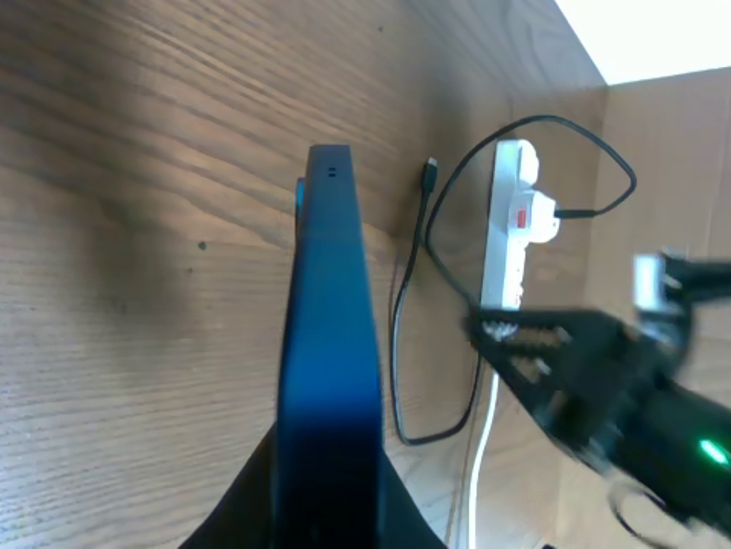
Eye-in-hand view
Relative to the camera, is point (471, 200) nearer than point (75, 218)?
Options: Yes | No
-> No
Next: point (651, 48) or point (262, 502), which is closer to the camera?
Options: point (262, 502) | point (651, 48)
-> point (262, 502)
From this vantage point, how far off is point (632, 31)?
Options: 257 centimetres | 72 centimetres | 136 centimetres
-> 72 centimetres
